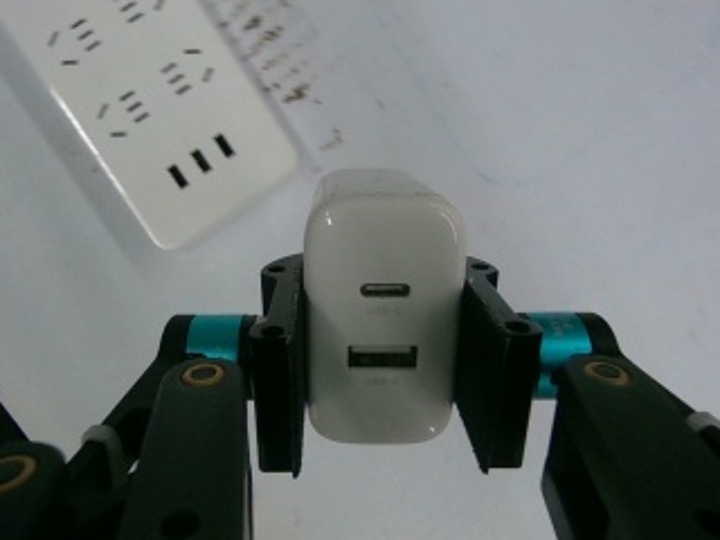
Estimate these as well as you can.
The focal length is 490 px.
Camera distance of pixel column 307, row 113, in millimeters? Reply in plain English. The z-distance from the camera to pixel column 307, row 113 is 273 mm.
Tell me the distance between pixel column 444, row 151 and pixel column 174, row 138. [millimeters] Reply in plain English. From pixel column 444, row 151 to pixel column 174, row 138 it is 148 mm.
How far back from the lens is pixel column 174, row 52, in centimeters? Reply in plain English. From the lens, pixel column 174, row 52 is about 23.6 cm away.
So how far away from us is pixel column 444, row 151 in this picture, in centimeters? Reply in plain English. Relative to the camera, pixel column 444, row 151 sits at a depth of 28.4 cm.
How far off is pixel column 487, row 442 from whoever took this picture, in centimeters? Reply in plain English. The depth of pixel column 487, row 442 is 8.8 cm.
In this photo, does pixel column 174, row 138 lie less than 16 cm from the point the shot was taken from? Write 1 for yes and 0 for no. 0
